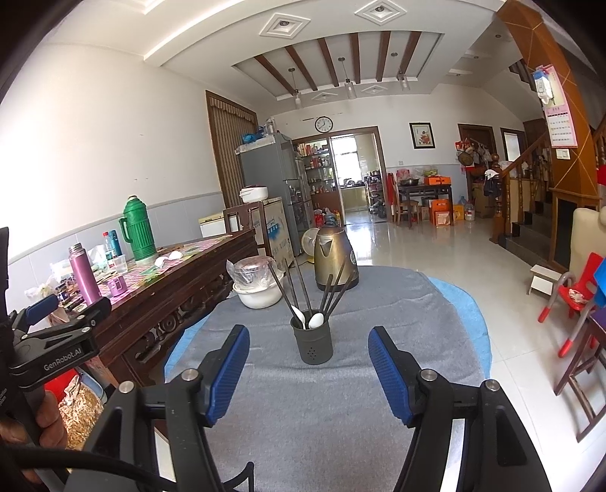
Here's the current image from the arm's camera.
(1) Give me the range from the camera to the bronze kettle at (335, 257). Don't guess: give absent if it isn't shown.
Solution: About 0.760 m from the camera.
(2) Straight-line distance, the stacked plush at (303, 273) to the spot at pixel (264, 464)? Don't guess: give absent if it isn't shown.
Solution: absent
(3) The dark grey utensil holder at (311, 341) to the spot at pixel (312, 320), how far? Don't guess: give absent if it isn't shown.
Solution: Approximately 0.047 m.
